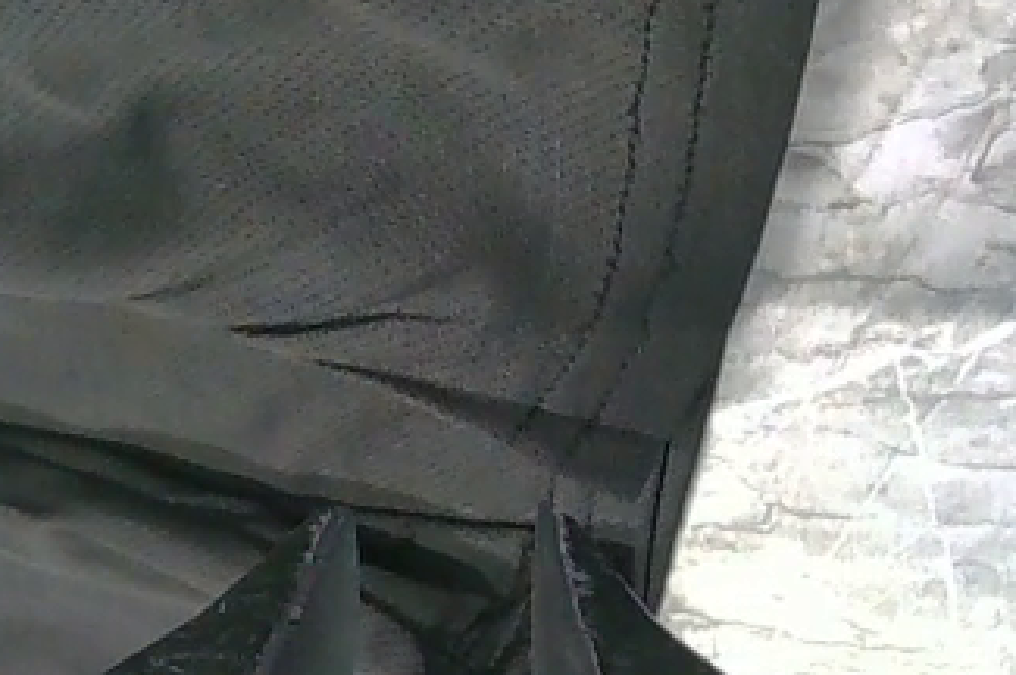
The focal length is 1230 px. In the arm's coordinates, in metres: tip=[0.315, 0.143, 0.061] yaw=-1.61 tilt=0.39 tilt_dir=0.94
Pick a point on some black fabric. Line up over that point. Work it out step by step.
Black fabric: pixel (89, 110)
Spot straight below the gripper: (553, 328)
Error right in the image ≈ -0.073 m
Error up in the image ≈ 0.026 m
Image right, in the arm's axes = (cos(yaw), sin(yaw)) = (cos(-1.61), sin(-1.61)) = (-0.039, -0.999)
Image up, in the arm's axes = (-sin(yaw), cos(yaw)) = (0.999, -0.039)
Move = error right · image right + error up · image up = -0.073 · (-0.039, -0.999) + 0.026 · (0.999, -0.039) = (0.029, 0.072) m
Goal = tip + move = (0.315, 0.143) + (0.029, 0.072) = (0.344, 0.215) m
Length of the move = √(0.029² + 0.072²) = 0.078 m
Lined up before the move (within 0.02 m)? 0.078 ≥ 0.02, so no
